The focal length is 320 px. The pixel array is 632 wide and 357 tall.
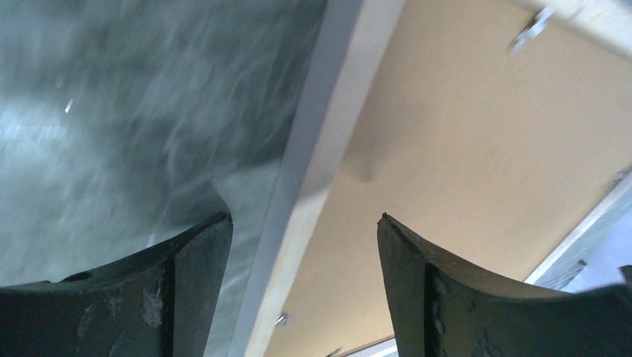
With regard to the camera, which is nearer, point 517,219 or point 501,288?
point 501,288

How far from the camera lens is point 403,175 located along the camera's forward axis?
0.602ft

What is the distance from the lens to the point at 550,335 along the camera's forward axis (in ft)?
0.142

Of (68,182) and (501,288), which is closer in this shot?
(501,288)

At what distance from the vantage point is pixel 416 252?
3.73 inches

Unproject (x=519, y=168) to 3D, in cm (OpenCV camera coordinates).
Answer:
(15.8, -0.9, 24.6)

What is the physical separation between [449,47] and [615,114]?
0.227 metres

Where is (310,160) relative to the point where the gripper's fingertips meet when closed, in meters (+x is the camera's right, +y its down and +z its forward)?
(0.004, -0.026, -0.018)

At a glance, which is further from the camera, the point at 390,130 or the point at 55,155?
the point at 390,130

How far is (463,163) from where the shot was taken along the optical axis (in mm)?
204

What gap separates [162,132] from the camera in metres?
0.113

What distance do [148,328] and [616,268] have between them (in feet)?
2.817

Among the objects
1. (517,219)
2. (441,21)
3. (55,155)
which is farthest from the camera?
(517,219)

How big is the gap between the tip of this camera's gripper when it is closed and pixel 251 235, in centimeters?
3.3

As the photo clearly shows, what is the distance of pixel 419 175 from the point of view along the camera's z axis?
0.625 ft

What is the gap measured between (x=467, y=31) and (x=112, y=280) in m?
0.158

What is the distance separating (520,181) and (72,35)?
0.971 ft

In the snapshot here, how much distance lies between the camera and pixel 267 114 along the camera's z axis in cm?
12.7

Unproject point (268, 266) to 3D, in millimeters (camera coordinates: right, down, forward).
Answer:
(-24, 45, 167)

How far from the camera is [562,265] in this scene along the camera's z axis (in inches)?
22.55

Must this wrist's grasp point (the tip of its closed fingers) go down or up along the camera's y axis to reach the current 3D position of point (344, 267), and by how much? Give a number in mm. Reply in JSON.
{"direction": "down", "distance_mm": 41}

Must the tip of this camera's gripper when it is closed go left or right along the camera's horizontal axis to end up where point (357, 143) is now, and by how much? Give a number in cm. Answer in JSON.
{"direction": "right", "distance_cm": 2.6}

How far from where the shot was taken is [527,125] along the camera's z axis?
0.212m

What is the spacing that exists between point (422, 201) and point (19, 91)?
19.9 centimetres

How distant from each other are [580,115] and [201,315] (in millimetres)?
285

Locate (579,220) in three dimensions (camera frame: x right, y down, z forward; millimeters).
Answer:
(354, 54, 425)

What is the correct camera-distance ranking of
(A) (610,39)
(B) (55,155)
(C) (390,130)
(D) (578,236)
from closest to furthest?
1. (B) (55,155)
2. (C) (390,130)
3. (A) (610,39)
4. (D) (578,236)
